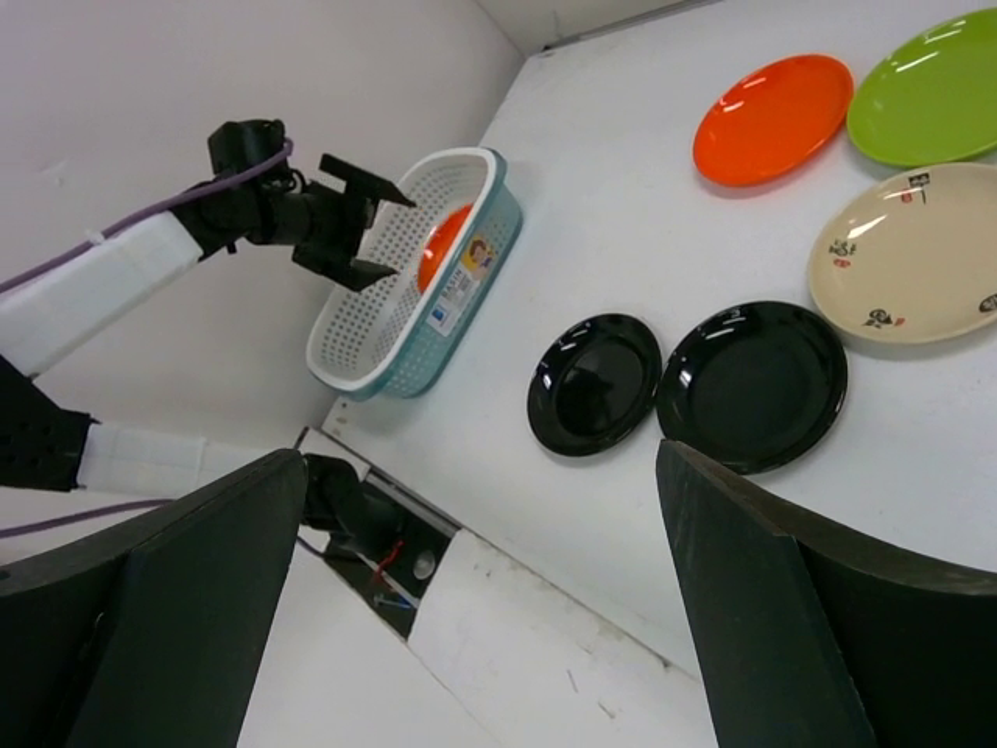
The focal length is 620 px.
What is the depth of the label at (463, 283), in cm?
75.6
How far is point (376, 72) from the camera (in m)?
0.909
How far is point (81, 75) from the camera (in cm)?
69.2
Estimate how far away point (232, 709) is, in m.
0.108
